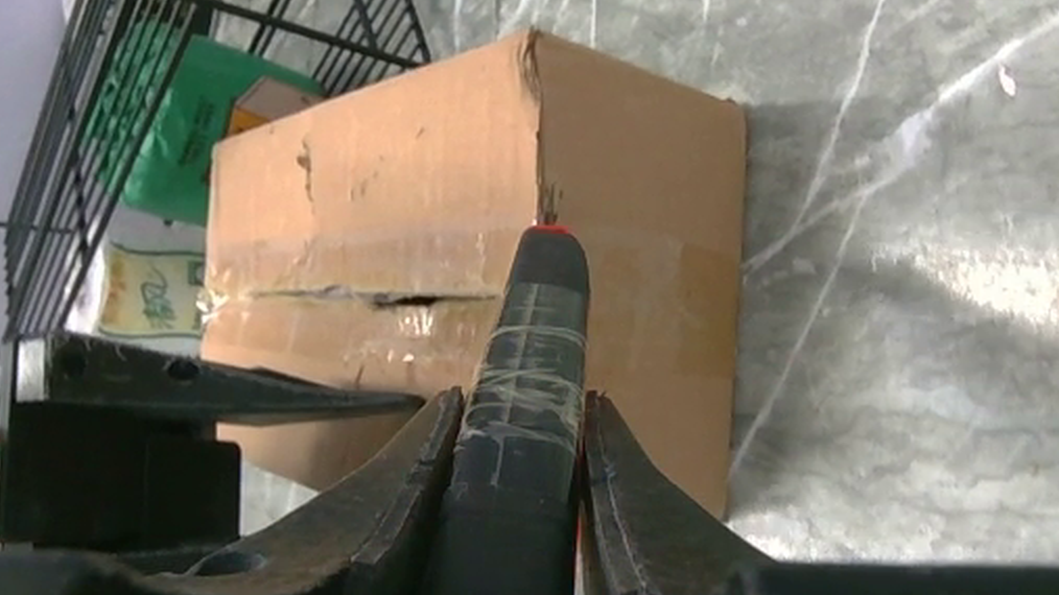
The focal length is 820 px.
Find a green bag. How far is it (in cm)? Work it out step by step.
Position in the image: (226, 92)
Opposite edges: (162, 218), (227, 49)
Span in the image = √((227 - 162)² + (218 - 49)²) = 181 px
Real span ≈ 10.9 cm
Distance from the camera = focal length × real span / span in the image = 820 × 10.9 / 181 = 49.4 cm
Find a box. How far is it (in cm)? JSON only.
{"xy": [370, 213], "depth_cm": 31.6}
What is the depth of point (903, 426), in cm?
26.1
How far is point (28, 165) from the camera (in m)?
0.680
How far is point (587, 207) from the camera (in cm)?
25.5
